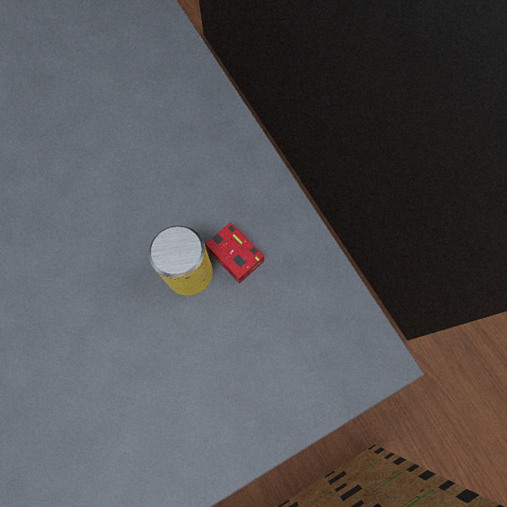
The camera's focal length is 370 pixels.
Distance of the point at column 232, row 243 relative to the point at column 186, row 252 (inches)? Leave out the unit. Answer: 4
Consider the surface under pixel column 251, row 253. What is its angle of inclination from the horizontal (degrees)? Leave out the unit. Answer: 0
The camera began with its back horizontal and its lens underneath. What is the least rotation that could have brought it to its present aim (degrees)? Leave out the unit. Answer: 19
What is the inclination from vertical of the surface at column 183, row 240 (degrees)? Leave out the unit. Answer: 90
